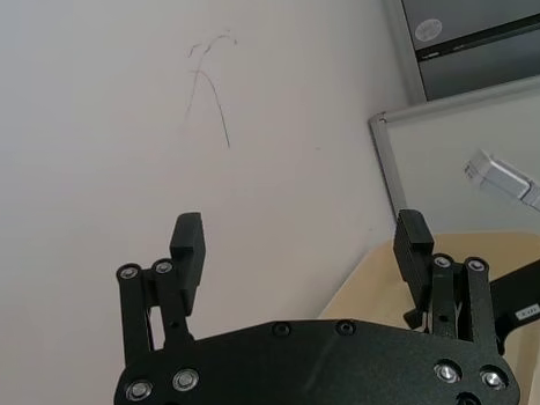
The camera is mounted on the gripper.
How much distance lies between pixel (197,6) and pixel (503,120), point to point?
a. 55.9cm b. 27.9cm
a
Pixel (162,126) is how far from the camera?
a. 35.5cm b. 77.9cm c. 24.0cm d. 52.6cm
d
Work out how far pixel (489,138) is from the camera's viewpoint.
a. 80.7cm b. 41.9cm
a
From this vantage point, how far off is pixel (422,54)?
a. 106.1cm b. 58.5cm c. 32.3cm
a
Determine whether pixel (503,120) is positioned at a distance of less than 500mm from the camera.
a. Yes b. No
b
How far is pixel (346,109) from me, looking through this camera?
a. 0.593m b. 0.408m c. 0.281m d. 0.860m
d
